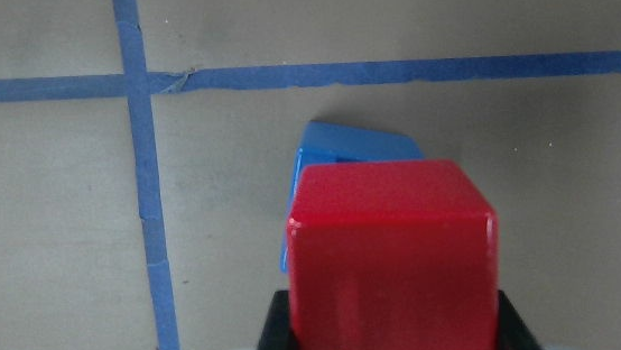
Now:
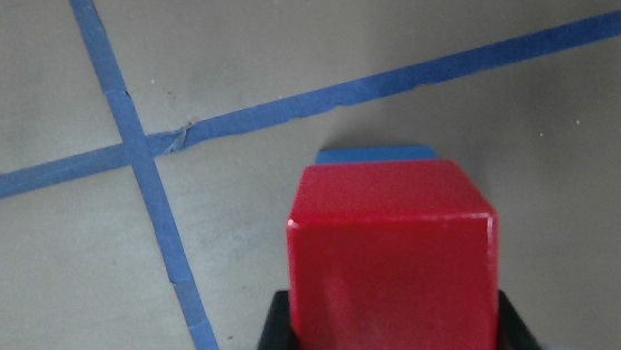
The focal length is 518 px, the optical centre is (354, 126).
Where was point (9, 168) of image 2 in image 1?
[6, 75]
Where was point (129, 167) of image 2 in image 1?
[124, 99]
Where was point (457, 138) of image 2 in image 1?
[439, 136]
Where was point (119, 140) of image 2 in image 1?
[121, 71]
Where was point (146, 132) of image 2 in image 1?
[148, 69]
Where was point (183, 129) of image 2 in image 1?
[185, 73]
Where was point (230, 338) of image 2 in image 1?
[185, 282]
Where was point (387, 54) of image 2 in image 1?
[392, 45]
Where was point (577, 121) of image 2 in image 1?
[550, 144]
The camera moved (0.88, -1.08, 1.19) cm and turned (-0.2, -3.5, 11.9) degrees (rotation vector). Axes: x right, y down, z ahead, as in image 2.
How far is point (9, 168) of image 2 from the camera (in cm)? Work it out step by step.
In image 1: (6, 75)
Lens distortion: small
With the camera's turn undone = (6, 75) rotated by (0.2, 3.5, -11.9) degrees = (47, 142)
Disparity in x = 47 - 9 = 38 px
Pixels from centre = 47 - 354 = -307 px
Depth = (focal length · move right - pixels from centre · move ahead) / disparity = (518 · 0.88 - (-307) · 1.19) / 38 = (455.84 - (-365.33)) / 38 = 821.17 / 38 = 21.6 cm
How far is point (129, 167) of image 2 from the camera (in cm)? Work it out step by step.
In image 1: (124, 99)
Lens distortion: small
With the camera's turn undone = (124, 99) rotated by (0.2, 3.5, -11.9) degrees = (160, 141)
Disparity in x = 160 - 129 = 31 px
Pixels from centre = 160 - 354 = -194 px
Depth = (focal length · move right - pixels from centre · move ahead) / disparity = (518 · 0.88 - (-194) · 1.19) / 31 = (455.84 - (-230.86)) / 31 = 686.7 / 31 = 22.2 cm
